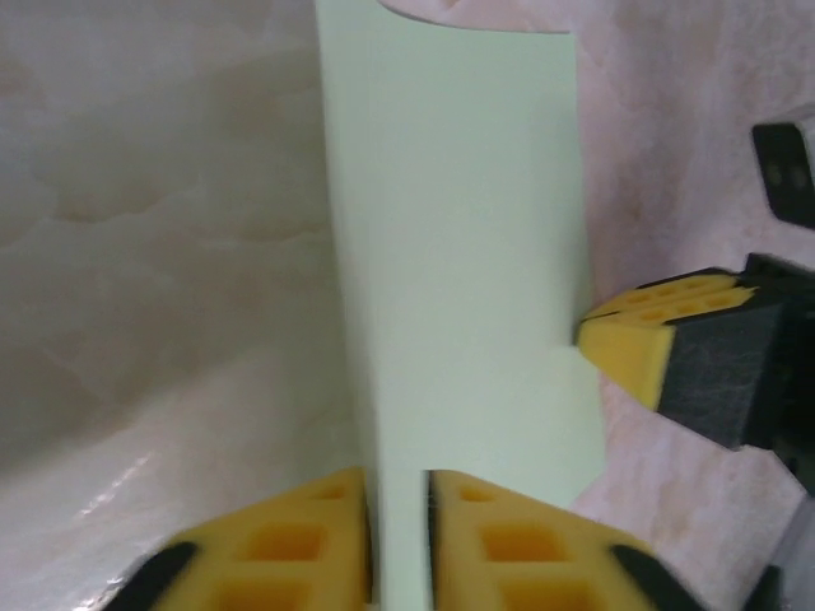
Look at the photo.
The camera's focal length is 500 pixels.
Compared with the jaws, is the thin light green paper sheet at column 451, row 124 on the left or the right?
right

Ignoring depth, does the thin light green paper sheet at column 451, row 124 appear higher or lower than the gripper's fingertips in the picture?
higher

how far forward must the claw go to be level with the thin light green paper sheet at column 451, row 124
~4 in

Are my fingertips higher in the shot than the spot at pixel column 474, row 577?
yes

